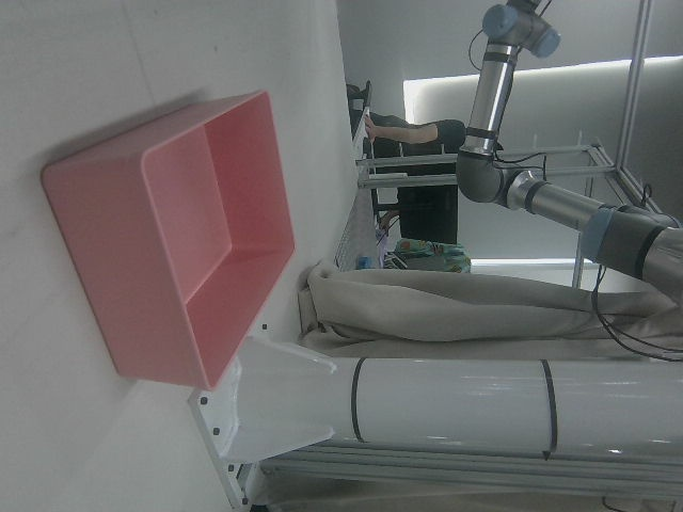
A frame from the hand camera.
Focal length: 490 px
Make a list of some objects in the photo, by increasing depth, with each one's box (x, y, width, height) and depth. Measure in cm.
pink plastic box: [43, 92, 250, 297], 60.8 cm
white cylindrical post: [195, 339, 488, 123], 71.5 cm
metal frame: [261, 443, 422, 57], 76.4 cm
metal frame: [616, 0, 36, 170], 154.0 cm
metal frame: [356, 145, 259, 44], 192.0 cm

